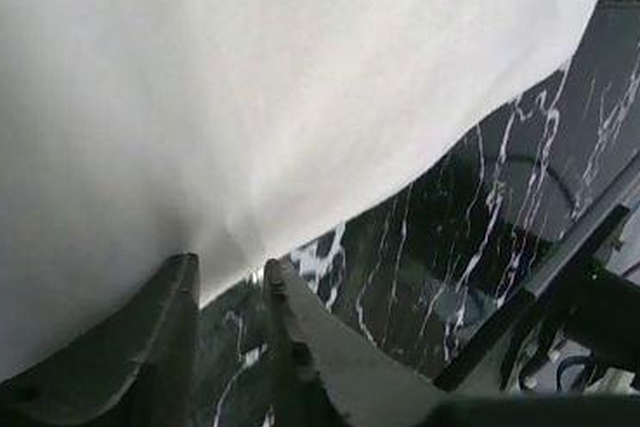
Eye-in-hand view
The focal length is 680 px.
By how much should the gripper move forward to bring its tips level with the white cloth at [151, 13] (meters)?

0.017

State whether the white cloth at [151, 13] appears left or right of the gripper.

left

